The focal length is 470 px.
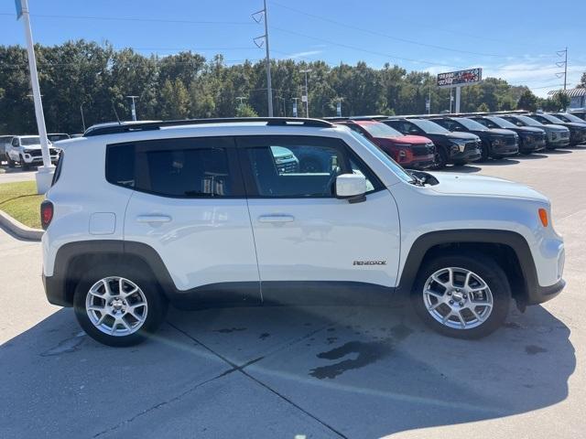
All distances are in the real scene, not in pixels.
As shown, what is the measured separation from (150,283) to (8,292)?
8.65 ft

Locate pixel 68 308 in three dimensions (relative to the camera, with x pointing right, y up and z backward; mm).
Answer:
(-2365, -939, -4902)

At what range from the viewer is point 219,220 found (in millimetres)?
3734

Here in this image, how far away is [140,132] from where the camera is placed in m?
3.95

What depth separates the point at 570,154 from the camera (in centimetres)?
1909

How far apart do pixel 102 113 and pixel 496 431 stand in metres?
79.6

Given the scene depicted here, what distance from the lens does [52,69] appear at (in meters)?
68.8

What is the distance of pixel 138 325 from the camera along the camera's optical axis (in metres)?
3.99

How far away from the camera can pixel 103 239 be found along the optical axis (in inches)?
149

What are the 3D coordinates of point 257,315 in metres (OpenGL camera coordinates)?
(-0.34, -0.93, -4.54)

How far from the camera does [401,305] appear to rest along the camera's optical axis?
3867 mm

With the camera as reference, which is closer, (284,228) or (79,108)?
(284,228)

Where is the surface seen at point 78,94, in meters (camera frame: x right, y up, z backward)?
(-32.35, 18.83, -70.19)

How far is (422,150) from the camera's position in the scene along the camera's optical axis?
1351cm

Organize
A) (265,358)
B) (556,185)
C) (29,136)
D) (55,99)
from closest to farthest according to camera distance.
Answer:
(265,358) → (556,185) → (29,136) → (55,99)

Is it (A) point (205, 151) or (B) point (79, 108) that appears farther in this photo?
(B) point (79, 108)

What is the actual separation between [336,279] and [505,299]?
1.35 meters

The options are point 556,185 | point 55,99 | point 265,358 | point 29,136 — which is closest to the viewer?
point 265,358

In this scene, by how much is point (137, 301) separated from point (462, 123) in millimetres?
16885

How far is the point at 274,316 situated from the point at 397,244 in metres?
1.47

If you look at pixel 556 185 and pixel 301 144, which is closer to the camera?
pixel 301 144

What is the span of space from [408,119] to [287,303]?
1510 cm

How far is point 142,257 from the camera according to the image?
12.5 feet
